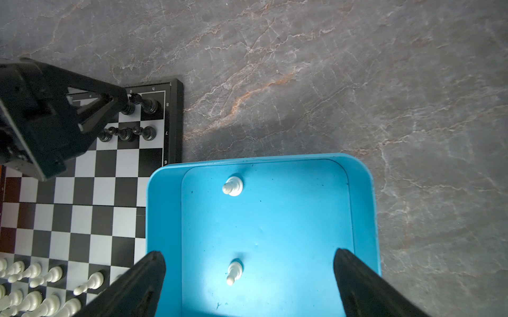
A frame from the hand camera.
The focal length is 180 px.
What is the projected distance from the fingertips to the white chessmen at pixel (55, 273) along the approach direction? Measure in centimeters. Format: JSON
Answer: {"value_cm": 7}
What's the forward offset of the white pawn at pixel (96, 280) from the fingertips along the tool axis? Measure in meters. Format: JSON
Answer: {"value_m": 0.06}
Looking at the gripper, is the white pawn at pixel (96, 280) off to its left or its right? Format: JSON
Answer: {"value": "left"}
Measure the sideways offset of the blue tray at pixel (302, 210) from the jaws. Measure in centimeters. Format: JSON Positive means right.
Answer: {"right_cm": 6}
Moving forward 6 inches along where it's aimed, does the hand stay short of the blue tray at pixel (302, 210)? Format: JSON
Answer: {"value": false}
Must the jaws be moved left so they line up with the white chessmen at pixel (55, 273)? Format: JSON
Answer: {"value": true}
